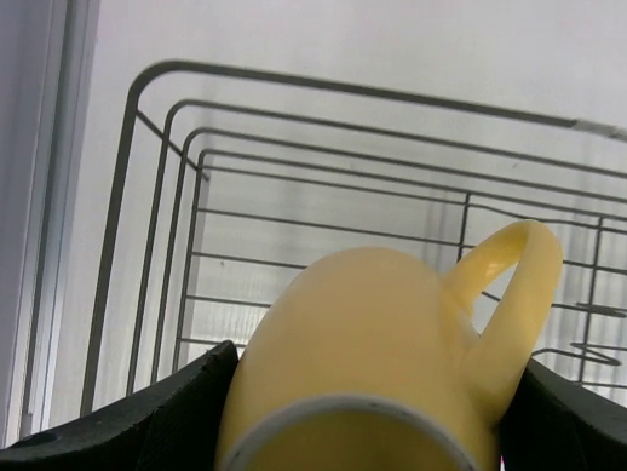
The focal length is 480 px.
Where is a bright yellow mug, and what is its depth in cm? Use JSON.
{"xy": [369, 397], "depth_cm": 8.7}
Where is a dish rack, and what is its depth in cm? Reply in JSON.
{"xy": [252, 173], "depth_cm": 34.6}
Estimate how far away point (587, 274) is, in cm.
38.3
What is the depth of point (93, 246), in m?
0.334
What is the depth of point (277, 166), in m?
0.348
